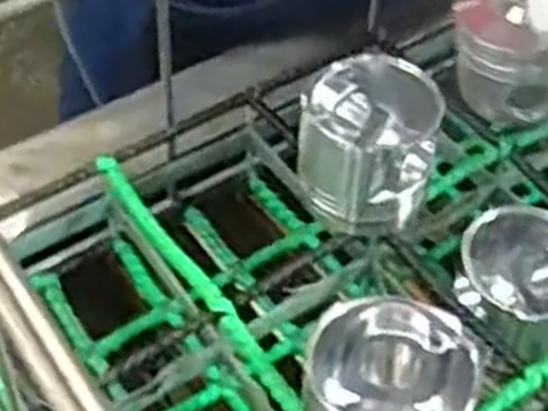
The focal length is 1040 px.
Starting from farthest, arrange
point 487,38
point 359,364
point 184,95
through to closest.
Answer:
point 184,95 > point 487,38 > point 359,364

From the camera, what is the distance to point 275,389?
680mm

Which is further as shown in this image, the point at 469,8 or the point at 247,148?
the point at 247,148

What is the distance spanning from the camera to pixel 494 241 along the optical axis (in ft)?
2.570

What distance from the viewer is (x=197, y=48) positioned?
3.075ft

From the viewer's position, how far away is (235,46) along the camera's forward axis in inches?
36.64

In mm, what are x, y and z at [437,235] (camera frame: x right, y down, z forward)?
(129, 23, 829)

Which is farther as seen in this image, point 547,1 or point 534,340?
point 534,340

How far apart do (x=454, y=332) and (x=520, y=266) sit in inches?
8.22

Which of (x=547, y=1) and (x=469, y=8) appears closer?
(x=547, y=1)

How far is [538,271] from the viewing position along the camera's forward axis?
774mm

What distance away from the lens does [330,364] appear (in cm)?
60.8

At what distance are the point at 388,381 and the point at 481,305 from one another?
0.490 ft

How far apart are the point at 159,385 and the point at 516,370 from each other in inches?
9.19

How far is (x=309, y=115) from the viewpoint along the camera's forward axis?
0.710 metres

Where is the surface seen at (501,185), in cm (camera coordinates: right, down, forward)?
(18.2, -1.7, 84.0)

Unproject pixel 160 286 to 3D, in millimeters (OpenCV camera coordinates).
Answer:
(-89, 62, 818)

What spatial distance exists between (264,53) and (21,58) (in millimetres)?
1105

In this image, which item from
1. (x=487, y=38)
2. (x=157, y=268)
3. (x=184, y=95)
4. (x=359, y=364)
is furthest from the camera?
(x=184, y=95)

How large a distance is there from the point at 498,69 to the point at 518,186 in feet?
0.503

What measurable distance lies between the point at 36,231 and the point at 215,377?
0.177 m

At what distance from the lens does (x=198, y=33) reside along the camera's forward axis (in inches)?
36.75

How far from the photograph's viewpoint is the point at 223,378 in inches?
29.64
